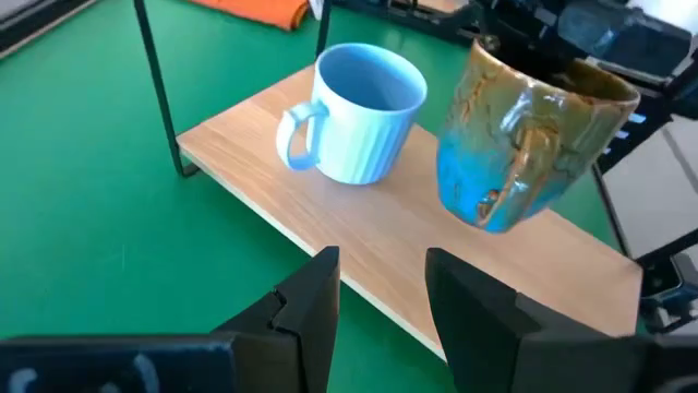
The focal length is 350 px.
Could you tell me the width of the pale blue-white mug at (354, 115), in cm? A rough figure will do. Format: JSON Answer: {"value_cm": 8}
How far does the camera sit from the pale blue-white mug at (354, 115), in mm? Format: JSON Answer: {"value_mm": 251}
